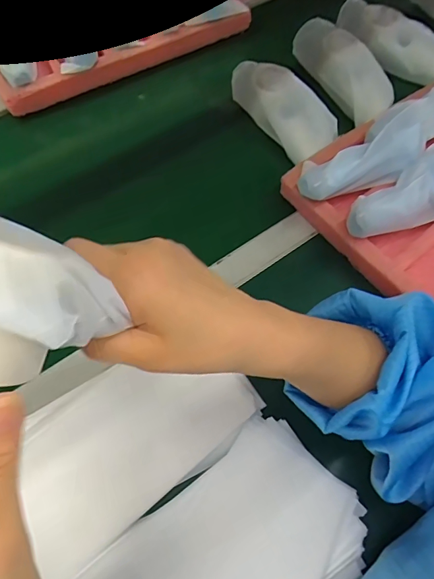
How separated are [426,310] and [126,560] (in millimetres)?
319

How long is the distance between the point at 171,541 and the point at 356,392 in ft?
0.683

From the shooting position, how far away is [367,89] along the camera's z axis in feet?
1.950

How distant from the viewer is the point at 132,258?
212mm

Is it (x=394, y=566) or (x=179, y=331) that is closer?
(x=179, y=331)

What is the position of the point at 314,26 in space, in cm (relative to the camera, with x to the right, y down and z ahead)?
(15.3, -40.9, 64.4)

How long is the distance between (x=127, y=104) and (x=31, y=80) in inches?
5.56

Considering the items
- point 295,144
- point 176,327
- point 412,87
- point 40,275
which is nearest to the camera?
point 40,275

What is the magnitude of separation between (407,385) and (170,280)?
0.194 meters

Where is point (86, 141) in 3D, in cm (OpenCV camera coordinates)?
(-21.4, -24.2, 67.4)

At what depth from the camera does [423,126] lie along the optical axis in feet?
1.603

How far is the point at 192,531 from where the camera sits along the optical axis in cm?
36.0

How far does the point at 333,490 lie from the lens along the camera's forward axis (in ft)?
1.193

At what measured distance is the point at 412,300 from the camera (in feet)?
1.098

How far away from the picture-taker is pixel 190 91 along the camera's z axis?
0.687 meters

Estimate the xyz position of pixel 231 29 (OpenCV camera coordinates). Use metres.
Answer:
(0.026, -0.454, 0.721)

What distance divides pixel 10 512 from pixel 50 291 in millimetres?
82

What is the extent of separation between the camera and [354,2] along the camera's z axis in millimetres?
663

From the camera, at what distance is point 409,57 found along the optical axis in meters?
0.658

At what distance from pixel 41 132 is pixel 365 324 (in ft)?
1.890

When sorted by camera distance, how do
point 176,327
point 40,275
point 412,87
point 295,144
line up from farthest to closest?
point 412,87
point 295,144
point 176,327
point 40,275

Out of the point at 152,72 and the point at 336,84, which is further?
the point at 152,72

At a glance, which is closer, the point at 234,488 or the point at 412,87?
the point at 234,488
